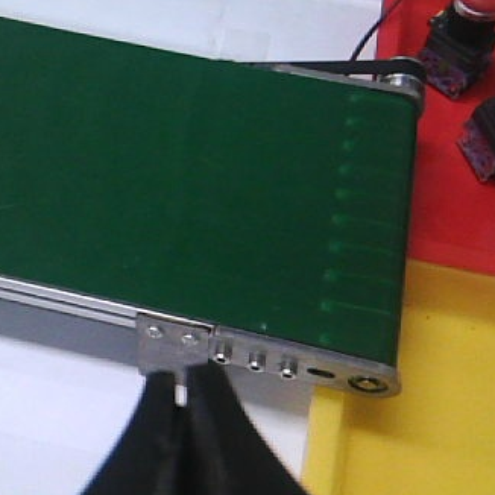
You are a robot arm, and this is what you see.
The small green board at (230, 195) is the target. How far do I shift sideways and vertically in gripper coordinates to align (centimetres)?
1.9 centimetres to the right, 3.9 centimetres down
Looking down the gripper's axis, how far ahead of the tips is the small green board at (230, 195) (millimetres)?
235 millimetres
